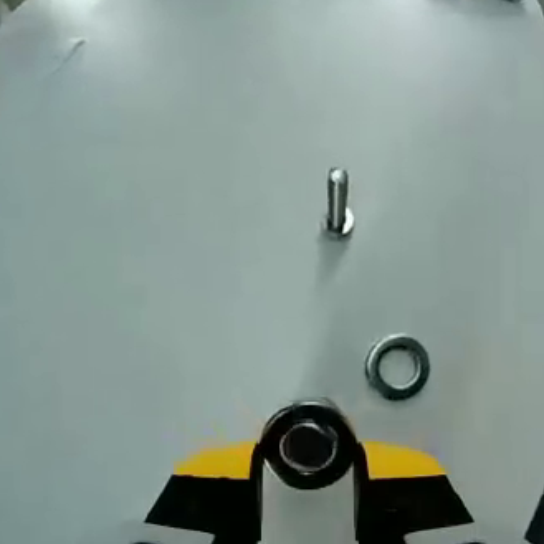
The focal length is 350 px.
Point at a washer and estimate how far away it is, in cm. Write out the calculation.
Location: (399, 341)
Edge pixels: (397, 334), (397, 399)
Apparent size = 399 - 334 = 65 px
Real size ≈ 3.6 cm
Distance = focal length × real size / apparent size = 350 × 3.6 / 65 = 19.4 cm
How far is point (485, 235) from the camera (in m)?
0.203
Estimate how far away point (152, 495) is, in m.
0.180
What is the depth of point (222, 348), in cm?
19.9
